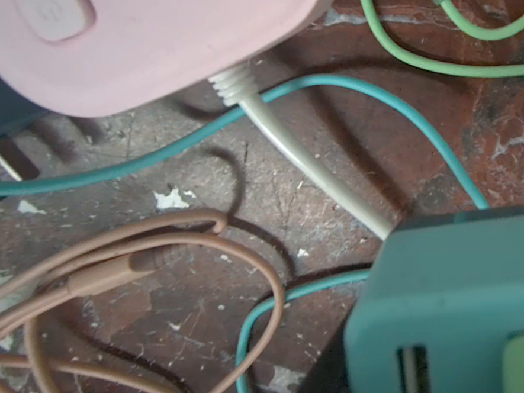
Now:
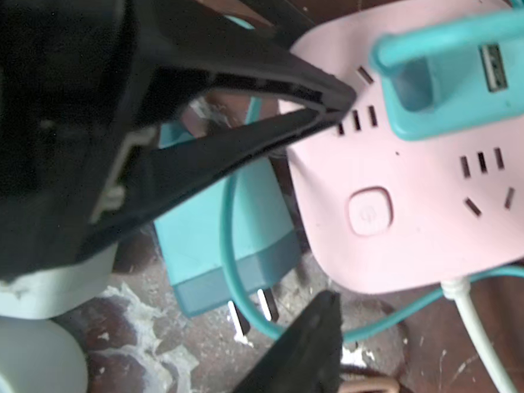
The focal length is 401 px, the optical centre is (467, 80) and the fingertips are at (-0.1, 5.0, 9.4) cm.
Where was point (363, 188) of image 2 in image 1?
out of view
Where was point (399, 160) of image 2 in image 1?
out of view
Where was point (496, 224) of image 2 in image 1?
out of view
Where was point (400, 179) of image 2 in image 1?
out of view
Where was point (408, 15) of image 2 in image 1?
out of view
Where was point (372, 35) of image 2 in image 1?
out of view
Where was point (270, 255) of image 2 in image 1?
out of view
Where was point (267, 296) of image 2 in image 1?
[12, 153]
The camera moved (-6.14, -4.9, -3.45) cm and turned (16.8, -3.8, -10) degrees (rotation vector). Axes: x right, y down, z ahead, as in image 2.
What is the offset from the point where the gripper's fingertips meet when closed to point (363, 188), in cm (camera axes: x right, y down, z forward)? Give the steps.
Same point in image 1: out of view, so can't triangulate
Depth by eye: about 14.8 cm
Right of the camera: about -3.8 cm
Down from the camera: about 3.7 cm
Offset = (right, down, depth) - fingertips = (-3.8, 3.7, 14.8) - (-0.1, 5.0, 9.4) = (-3.7, -1.3, 5.4) cm
Would closing now pinch that exact spot? no
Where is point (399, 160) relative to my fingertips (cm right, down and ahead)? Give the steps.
Same point in image 1: out of view, so can't triangulate
Depth by eye: about 14.8 cm
Right of the camera: about -2.5 cm
Down from the camera: about 2.8 cm
Offset = (right, down, depth) - fingertips = (-2.5, 2.8, 14.8) - (-0.1, 5.0, 9.4) = (-2.4, -2.2, 5.4) cm
Would closing now pinch that exact spot? no
